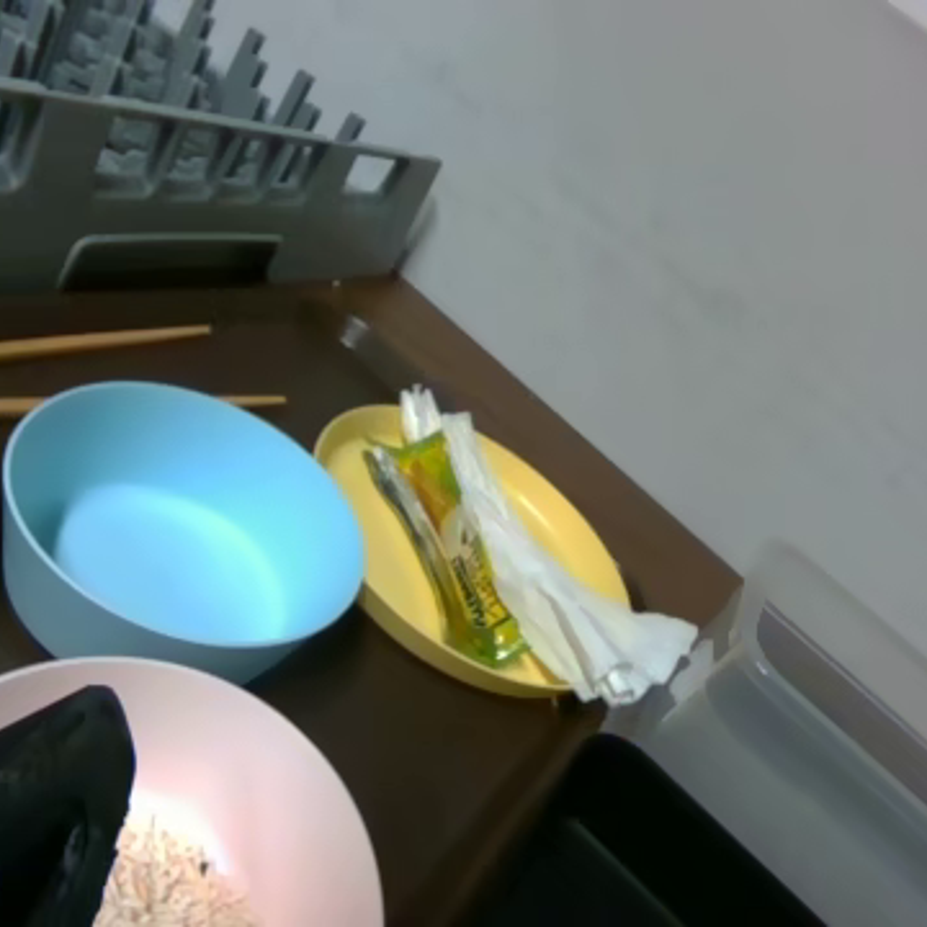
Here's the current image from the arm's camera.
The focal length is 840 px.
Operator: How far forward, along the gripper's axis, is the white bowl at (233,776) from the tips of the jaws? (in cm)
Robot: 10.6 cm.
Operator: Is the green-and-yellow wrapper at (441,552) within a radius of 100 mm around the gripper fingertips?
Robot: No.
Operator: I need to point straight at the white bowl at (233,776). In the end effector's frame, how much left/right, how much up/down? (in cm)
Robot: 8.6 cm left and 11.0 cm down.
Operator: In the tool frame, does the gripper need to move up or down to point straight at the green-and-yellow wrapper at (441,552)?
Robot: Down.
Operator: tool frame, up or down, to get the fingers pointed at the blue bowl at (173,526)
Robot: Down.
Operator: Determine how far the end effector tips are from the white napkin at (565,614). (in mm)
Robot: 301 mm.
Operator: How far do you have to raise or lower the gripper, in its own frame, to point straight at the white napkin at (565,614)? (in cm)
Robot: 15.8 cm down.
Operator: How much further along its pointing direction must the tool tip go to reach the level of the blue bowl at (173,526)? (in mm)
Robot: 212 mm.
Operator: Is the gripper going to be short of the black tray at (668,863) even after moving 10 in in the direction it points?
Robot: No.
